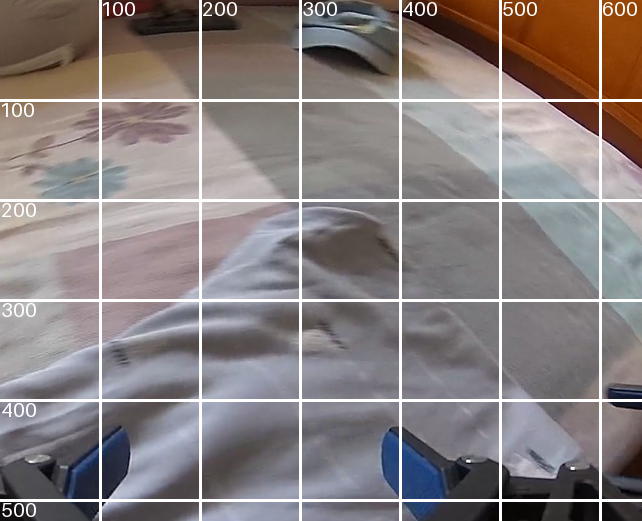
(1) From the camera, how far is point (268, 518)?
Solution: Approx. 16.5 cm
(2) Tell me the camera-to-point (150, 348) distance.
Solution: Approx. 21.0 cm
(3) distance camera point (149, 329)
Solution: Approx. 22.6 cm
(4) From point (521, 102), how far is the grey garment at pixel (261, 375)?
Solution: Approx. 74.2 cm
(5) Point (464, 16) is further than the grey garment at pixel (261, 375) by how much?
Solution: Approx. 76.0 cm
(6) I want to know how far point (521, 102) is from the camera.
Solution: Approx. 75.9 cm
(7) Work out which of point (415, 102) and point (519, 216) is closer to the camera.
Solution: Point (519, 216)
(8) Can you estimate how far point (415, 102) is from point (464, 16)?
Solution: Approx. 56.7 cm
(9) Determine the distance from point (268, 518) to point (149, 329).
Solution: Approx. 11.1 cm
